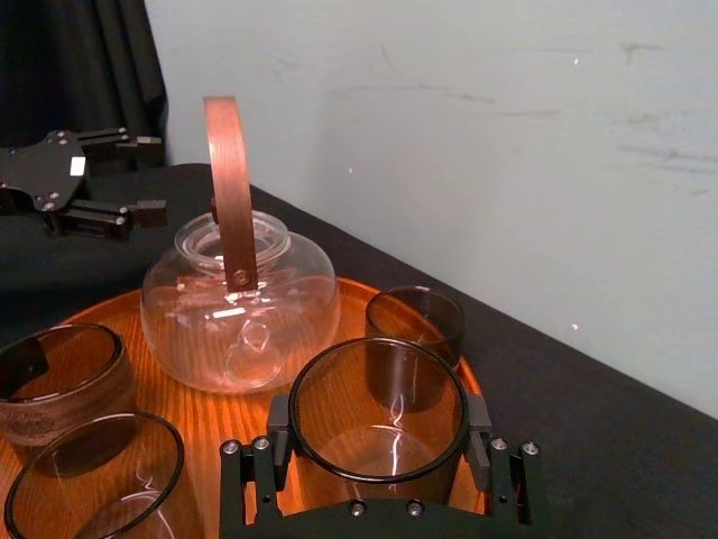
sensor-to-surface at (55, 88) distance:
85.5 centimetres
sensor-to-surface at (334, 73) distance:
50.6 centimetres
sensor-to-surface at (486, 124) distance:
37.6 centimetres
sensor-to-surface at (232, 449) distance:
15.0 centimetres
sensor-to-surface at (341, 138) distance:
53.1 centimetres
